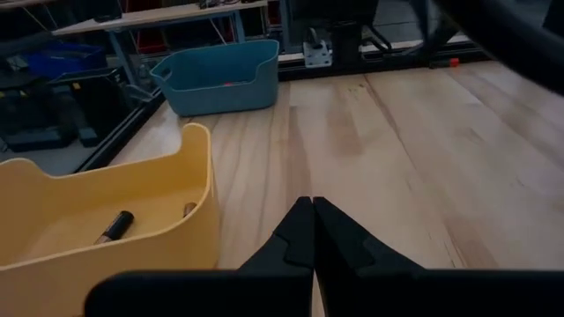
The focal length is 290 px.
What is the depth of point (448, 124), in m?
0.367
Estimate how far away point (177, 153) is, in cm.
28.8
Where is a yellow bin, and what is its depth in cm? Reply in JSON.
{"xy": [59, 210], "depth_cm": 29.0}
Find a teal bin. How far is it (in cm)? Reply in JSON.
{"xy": [218, 67], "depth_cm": 54.6}
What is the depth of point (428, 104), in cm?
41.7
